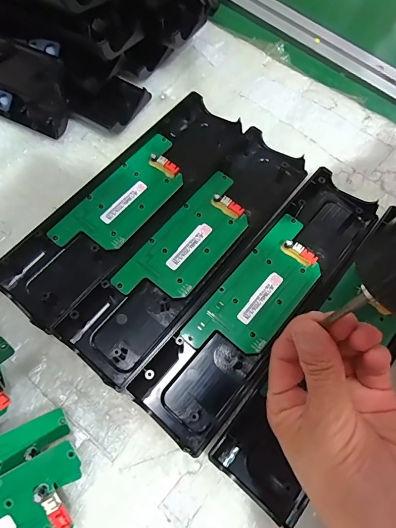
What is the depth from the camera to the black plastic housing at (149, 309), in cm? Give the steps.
Edge pixels: (280, 153), (85, 362)
Actual size parallel to the image plane ~ 23.8 cm
Size in pixels = sqrt((280 - 85)**2 + (362 - 153)**2) = 286 px
Focal length ~ 350 px
Depth = focal length * actual size / size in pixels = 350 * 23.8 / 286 = 29.1 cm
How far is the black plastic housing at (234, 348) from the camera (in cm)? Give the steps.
Edge pixels: (358, 198), (159, 425)
Actual size parallel to the image plane ~ 23.3 cm
Size in pixels = sqrt((358 - 159)**2 + (425 - 198)**2) = 302 px
Depth = focal length * actual size / size in pixels = 350 * 23.3 / 302 = 27.0 cm
